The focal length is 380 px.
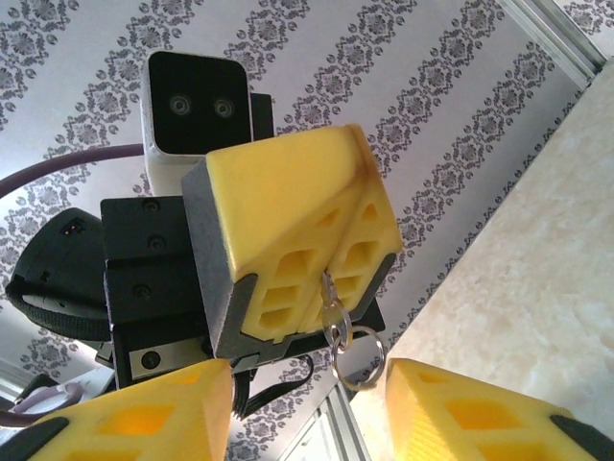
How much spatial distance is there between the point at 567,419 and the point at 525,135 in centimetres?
75.2

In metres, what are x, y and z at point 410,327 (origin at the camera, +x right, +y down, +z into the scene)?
(0.176, 0.157, 0.643)

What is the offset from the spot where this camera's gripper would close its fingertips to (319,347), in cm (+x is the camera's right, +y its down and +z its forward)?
(0.4, 0.7, 5.0)

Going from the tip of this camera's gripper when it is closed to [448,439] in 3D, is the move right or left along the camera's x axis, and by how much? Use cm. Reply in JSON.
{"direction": "right", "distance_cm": 2.1}

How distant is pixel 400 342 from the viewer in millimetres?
641

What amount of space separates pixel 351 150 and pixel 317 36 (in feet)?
2.006

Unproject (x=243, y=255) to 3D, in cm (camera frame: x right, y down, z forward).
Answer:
(-1.4, 0.5, 8.4)

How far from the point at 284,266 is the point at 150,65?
0.353 feet

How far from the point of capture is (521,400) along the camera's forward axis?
69mm

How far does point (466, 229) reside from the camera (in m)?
0.708

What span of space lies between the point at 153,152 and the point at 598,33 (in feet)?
2.529

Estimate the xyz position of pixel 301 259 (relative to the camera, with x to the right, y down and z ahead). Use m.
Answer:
(-0.001, 0.006, 0.096)

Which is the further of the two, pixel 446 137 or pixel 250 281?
pixel 446 137

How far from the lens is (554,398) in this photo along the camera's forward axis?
371 millimetres

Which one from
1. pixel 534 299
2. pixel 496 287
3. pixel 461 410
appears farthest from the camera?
pixel 496 287

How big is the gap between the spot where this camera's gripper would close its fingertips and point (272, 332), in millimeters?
22

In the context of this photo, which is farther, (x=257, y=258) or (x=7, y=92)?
(x=7, y=92)

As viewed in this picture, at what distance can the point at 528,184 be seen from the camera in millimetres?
598

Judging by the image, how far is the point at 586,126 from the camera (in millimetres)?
561

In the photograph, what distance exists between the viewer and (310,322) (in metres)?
0.117

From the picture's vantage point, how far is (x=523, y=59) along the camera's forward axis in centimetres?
66.3

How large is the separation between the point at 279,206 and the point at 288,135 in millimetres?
17

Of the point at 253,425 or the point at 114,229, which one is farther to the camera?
the point at 253,425

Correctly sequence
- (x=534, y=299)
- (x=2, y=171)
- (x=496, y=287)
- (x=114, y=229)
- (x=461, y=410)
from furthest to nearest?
1. (x=2, y=171)
2. (x=496, y=287)
3. (x=534, y=299)
4. (x=114, y=229)
5. (x=461, y=410)

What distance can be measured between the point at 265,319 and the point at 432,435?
0.057 m

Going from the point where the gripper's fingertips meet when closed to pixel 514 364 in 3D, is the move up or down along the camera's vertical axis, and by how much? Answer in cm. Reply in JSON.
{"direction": "down", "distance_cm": 11.4}

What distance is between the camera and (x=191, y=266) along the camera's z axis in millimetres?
140
